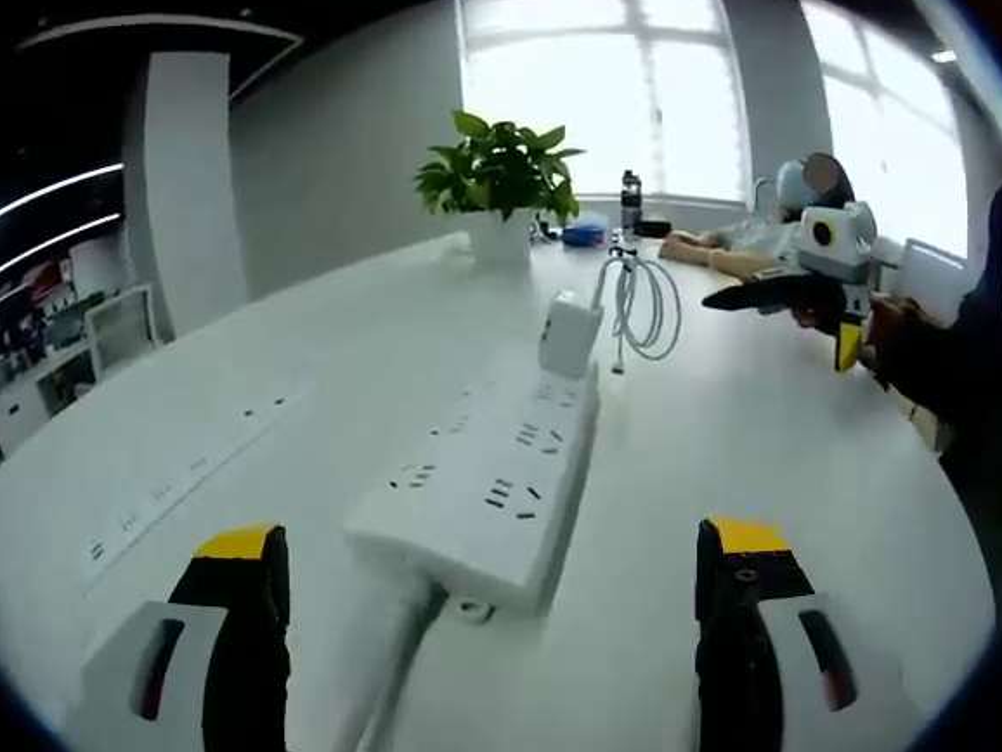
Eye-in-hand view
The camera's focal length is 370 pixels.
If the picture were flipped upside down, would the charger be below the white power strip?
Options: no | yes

yes

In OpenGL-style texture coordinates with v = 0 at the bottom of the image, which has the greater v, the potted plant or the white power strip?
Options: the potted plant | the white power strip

the potted plant

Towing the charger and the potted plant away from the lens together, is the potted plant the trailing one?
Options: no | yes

no

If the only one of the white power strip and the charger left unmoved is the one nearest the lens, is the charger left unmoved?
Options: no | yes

no

